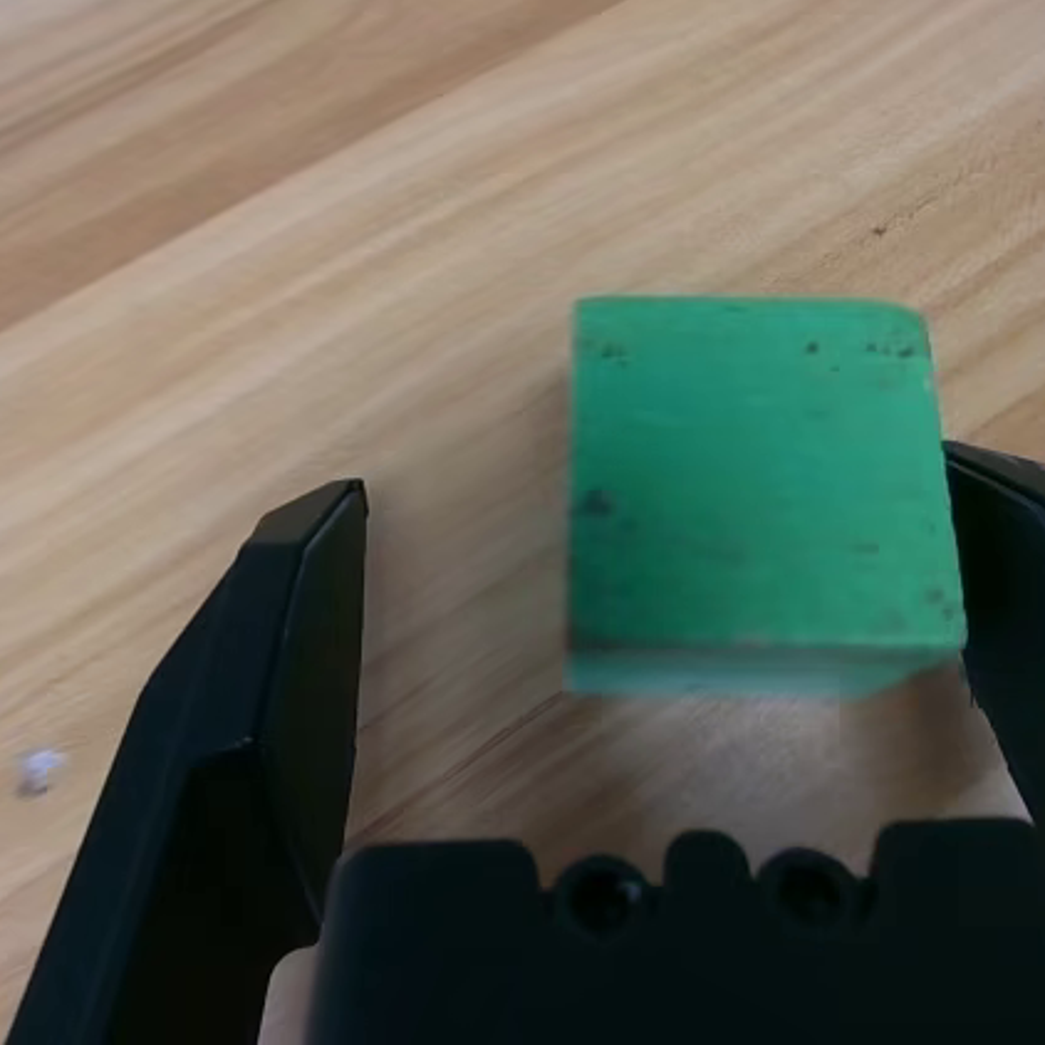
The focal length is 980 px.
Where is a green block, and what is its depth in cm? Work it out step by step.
Pixel: (761, 511)
Edges: (573, 493), (947, 498)
Size in pixels = √((947 − 573)² + (498 − 493)²) = 374 px
Physical size ≈ 4.0 cm
Distance = focal length × physical size ÷ size in pixels = 980 × 4.0 ÷ 374 = 10.5 cm
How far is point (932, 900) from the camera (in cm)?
5.9
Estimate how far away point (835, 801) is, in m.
0.13
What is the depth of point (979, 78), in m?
0.17
